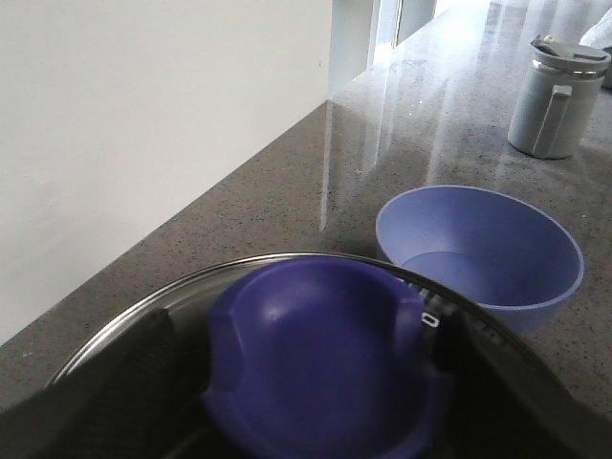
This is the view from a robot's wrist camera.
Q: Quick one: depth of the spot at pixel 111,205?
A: 397 millimeters
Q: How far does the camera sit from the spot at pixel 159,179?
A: 443 millimeters
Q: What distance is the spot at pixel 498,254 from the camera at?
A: 431 millimeters
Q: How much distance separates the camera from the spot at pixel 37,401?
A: 75 millimeters
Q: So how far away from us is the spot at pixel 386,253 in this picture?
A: 364 millimeters
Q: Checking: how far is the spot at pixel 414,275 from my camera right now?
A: 222 millimeters
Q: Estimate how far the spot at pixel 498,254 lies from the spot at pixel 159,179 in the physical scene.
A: 320 millimeters
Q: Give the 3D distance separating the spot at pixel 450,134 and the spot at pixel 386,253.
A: 362 millimeters
